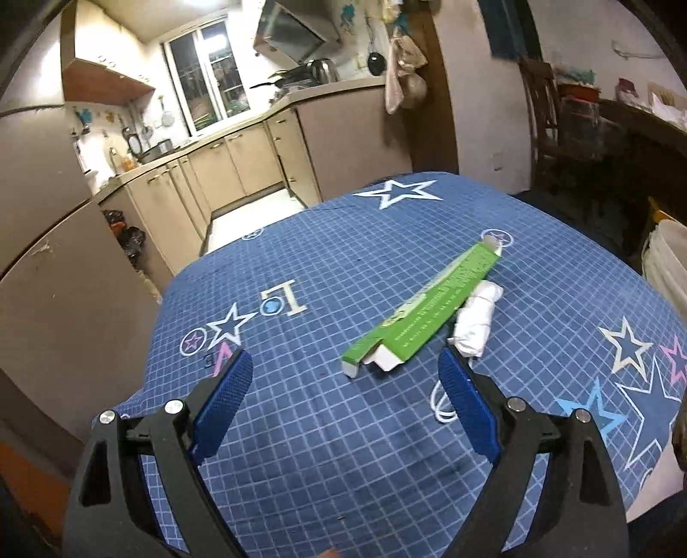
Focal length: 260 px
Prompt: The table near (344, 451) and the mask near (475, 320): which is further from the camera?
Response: The farther one is the mask.

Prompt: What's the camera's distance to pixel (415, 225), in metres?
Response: Maybe 0.349 m.

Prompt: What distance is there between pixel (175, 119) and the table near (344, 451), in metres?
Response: About 3.256 m.

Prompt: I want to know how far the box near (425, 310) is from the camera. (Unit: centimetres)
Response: Somewhere near 19.9 cm.

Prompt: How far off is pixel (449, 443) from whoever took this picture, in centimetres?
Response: It's about 13.9 cm away.

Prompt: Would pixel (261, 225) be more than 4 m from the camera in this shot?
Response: no

